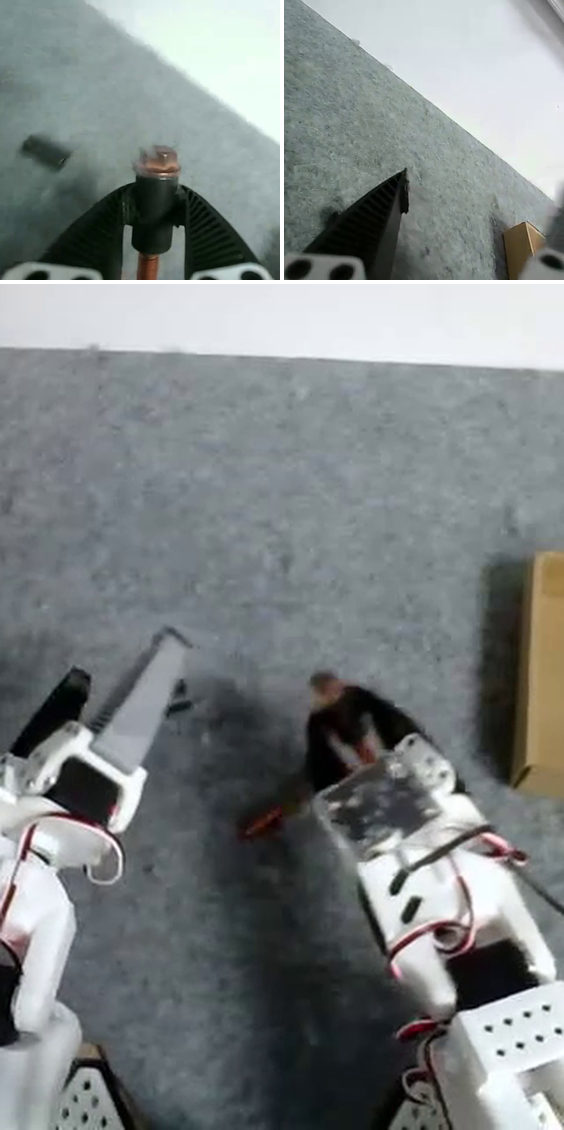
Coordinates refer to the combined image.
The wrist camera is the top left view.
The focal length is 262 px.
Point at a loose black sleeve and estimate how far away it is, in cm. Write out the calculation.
Position in the image: (45, 151)
Edge pixels: (25, 140), (66, 161)
Size in pixels = sqrt((66 - 25)^2 + (161 - 140)^2) = 46 px
True size ≈ 3.6 cm
Distance from the camera = focal length * true size / size in pixels = 262 * 3.6 / 46 = 20.5 cm
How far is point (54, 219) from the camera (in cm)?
18.9
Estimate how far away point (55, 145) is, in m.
0.235
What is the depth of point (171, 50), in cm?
45.0
